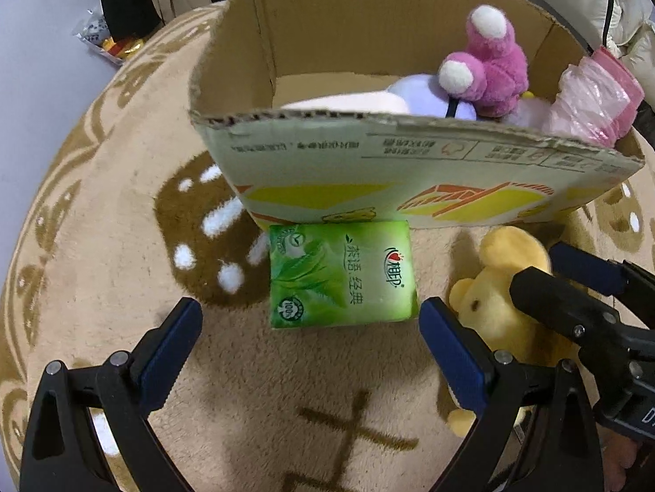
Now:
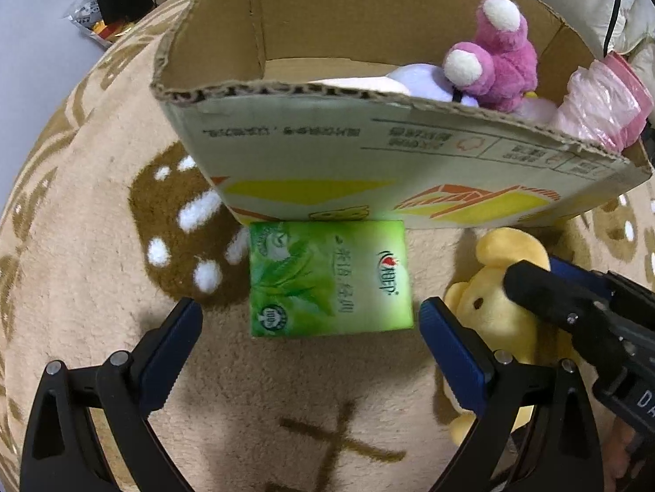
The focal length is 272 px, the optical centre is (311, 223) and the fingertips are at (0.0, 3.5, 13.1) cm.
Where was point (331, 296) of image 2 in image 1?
[343, 289]
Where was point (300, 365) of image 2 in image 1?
[317, 356]
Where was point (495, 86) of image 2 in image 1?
[488, 91]
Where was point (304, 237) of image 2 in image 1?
[318, 237]
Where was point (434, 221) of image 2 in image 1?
[436, 220]
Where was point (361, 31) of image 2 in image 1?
[362, 45]
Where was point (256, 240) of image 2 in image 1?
[275, 240]
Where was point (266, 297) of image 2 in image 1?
[284, 290]
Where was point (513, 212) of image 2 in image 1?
[510, 208]
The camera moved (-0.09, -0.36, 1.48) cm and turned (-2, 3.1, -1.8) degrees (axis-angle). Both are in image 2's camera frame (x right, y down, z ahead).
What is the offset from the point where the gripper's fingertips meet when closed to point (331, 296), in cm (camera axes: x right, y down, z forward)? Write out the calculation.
Match in image 1: (343, 289)
Lens distortion: small
With the camera's turn undone = (343, 289) rotated by (2, -3.1, 1.8) degrees = (326, 279)
Parallax in y = 279 − 296 = -17 px
Pixels from centre = 279 − 223 = 56 px
Depth = (focal length × move down − pixels from centre × move ahead) ÷ parallax = (272 × (-0.36) − 56 × 1.48) ÷ (-17) = (-97.92 − 82.88) ÷ (-17) = -180.8 ÷ (-17) = 10.6 cm
Right of the camera = (x − centre x) × depth ÷ focal length = (331 − 311) × 10.6 ÷ 272 = 0.8 cm
Down from the camera = (y − centre y) × depth ÷ focal length = (296 − 223) × 10.6 ÷ 272 = 2.8 cm
Offset = (right, down, depth) − fingertips = (0.8, 2.8, 10.6) − (0.0, 3.5, 13.1) = (0.8, -0.7, -2.5) cm
Would the fingertips close on that exact spot? maybe
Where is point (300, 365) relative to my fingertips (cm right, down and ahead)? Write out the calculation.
Match in image 1: (317, 356)
Lens distortion: too large to triangulate
Estimated depth ≈ 12.6 cm
Right of the camera ≈ -0.6 cm
Down from the camera ≈ 7.3 cm
Offset = (right, down, depth) − fingertips = (-0.6, 7.3, 12.6) − (0.0, 3.5, 13.1) = (-0.6, 3.8, -0.5) cm
Would the fingertips close on that exact spot? no
